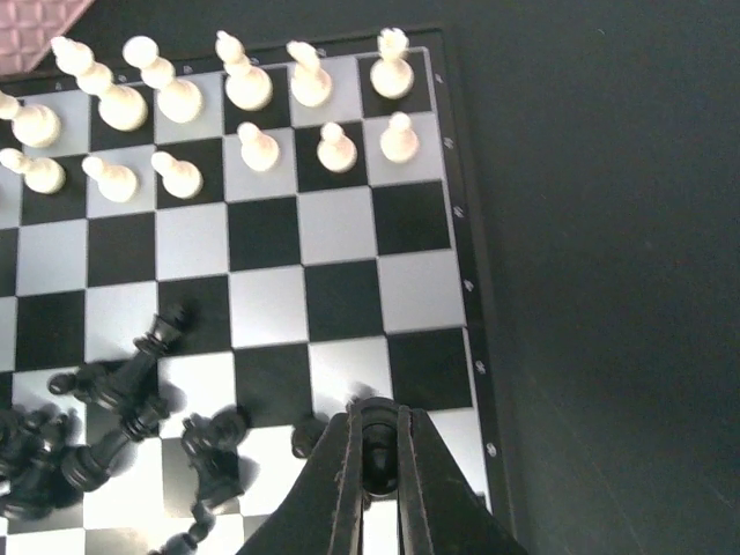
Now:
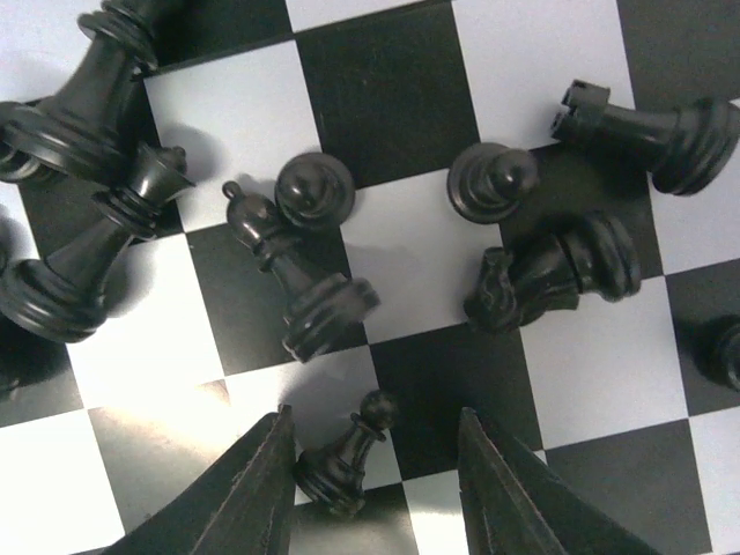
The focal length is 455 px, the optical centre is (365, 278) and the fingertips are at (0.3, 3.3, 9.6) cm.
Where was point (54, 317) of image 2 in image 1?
[85, 481]
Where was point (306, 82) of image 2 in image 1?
[234, 372]
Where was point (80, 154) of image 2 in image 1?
[118, 405]
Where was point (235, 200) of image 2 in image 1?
[187, 430]
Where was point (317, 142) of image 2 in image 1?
[234, 402]
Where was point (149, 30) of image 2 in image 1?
[164, 346]
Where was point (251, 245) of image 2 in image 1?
[189, 454]
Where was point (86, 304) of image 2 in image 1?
[101, 474]
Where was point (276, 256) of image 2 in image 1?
[199, 463]
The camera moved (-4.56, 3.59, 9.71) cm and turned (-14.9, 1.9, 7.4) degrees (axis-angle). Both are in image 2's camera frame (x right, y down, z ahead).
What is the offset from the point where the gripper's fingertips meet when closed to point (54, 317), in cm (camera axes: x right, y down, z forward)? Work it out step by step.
In image 1: (85, 481)
Lens distortion: too large to triangulate
Depth ~ 7.9 cm
Right of the camera = (x - centre x) * depth / focal length = (54 - 365) * 7.9 / 455 = -5.4 cm
Down from the camera = (y - centre y) * depth / focal length = (317 - 278) * 7.9 / 455 = 0.7 cm
From the fingertips = (right, down, depth) - fingertips = (-5.4, 0.7, 7.9) - (0.3, 3.3, 9.6) = (-5.7, -2.6, -1.7) cm
Between the fingers? no
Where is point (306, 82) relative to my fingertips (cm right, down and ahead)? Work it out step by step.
In image 1: (234, 372)
Lens distortion: small
Without the rotation = (234, 372) rotated by (14.9, -1.9, -7.4) degrees = (226, 270)
Disparity in y = 270 - 82 = 188 px
Pixels from centre = 270 - 278 = -8 px
Depth = (focal length * move down - pixels from centre * move ahead) / disparity = (455 * 3.59 - (-8) * 9.71) / 188 = (1633.45 - (-77.68)) / 188 = 1711.13 / 188 = 9.1 cm
Right of the camera = (x - centre x) * depth / focal length = (306 - 365) * 9.1 / 455 = -1.2 cm
Down from the camera = (y - centre y) * depth / focal length = (82 - 278) * 9.1 / 455 = -3.9 cm
From the fingertips = (right, down, depth) - fingertips = (-1.2, -3.9, 9.1) - (0.3, 3.3, 9.6) = (-1.5, -7.2, -0.5) cm
Between the fingers? no
